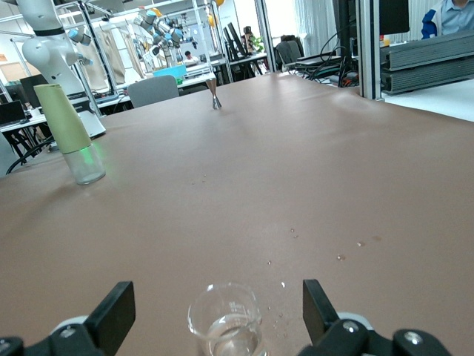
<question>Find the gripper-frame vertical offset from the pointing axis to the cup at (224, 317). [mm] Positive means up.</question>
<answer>-79</answer>
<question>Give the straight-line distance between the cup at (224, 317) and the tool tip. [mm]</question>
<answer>121</answer>
